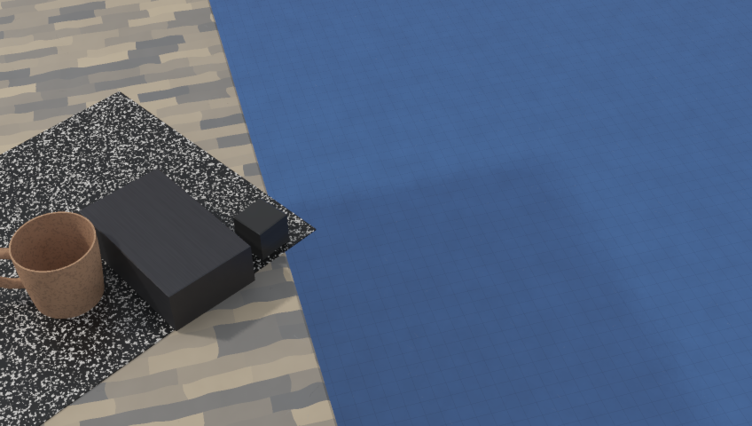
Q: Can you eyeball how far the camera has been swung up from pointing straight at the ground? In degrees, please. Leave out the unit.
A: 46
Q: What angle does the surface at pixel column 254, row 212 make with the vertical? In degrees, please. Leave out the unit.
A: 90
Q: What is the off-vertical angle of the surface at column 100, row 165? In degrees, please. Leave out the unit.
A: 90
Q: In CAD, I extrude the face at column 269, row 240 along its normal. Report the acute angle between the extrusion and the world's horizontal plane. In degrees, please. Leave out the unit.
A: 0
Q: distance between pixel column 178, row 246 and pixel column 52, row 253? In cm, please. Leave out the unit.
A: 12.5
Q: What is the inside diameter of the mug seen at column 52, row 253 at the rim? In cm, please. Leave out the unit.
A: 7.1
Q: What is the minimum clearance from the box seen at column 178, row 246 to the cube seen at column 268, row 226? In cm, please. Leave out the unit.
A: 1.7
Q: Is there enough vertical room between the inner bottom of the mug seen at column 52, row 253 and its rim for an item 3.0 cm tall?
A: yes
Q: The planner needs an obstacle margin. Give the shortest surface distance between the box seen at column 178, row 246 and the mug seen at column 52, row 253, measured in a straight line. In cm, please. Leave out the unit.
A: 0.8
